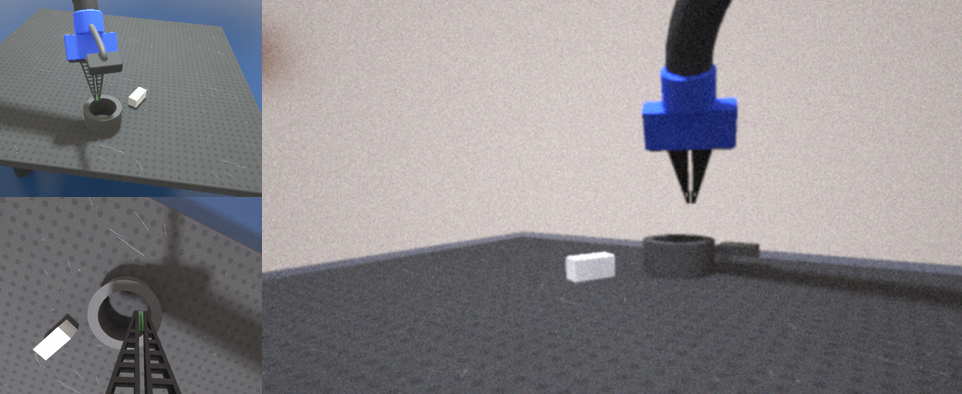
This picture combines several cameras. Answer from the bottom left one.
Looking at this photo, what's the depth of the block near (56, 339)? -> 8.6 inches
Depth to the spot at pixel (182, 352), please. -> 10.1 inches
Depth estimate for the spot at pixel (137, 209), please. -> 7.9 inches
